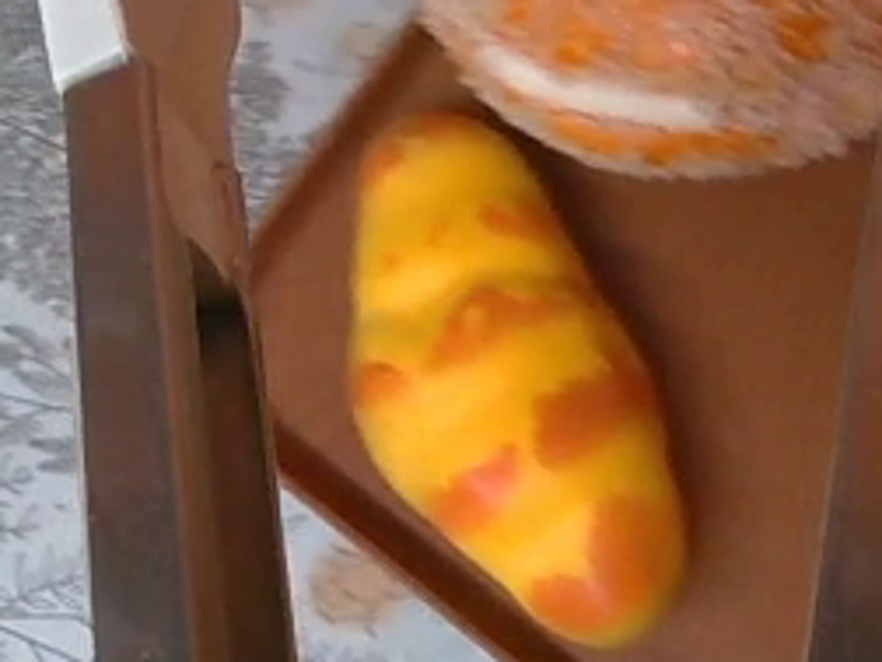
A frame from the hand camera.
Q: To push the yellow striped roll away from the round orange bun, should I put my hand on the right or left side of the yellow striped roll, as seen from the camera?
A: right
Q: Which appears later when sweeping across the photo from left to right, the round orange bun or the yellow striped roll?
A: the round orange bun
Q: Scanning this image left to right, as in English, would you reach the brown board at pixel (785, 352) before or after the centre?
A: after
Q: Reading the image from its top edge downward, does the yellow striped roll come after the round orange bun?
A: yes
